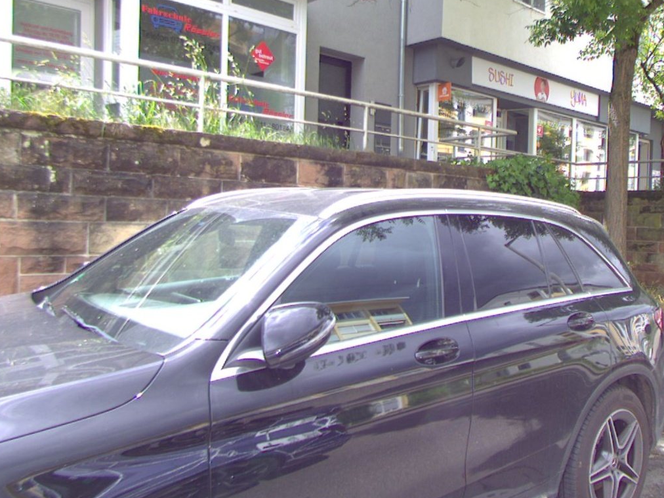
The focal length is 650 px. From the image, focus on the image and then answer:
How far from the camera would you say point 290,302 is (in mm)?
3637

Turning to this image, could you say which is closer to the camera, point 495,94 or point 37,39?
point 37,39

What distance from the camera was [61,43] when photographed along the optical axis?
4.17 metres

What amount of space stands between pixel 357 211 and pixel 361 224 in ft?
0.75

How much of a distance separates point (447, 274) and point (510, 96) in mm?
11396

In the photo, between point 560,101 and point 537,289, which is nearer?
point 537,289

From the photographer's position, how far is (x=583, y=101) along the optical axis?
14732mm

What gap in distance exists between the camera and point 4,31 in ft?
13.1

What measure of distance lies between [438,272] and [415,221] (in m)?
0.22

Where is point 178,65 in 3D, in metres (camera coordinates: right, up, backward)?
(-1.08, 1.26, -4.67)

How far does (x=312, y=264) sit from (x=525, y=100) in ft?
40.4

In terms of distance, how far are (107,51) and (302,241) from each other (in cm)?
278

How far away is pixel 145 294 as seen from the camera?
3295 mm

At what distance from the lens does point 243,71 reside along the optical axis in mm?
5410

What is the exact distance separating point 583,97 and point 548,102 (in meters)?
1.47

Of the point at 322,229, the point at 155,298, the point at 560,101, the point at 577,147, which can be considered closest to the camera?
the point at 322,229

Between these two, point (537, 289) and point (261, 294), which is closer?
point (537, 289)

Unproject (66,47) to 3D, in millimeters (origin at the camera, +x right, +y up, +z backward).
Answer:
(-1662, 1223, -4181)

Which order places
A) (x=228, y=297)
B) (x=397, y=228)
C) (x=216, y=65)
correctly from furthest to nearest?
(x=216, y=65), (x=228, y=297), (x=397, y=228)

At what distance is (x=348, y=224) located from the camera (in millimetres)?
2346

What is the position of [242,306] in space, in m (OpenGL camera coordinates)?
(-0.49, -0.30, -3.62)

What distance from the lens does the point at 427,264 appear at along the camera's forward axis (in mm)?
2689

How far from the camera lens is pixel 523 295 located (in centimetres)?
339
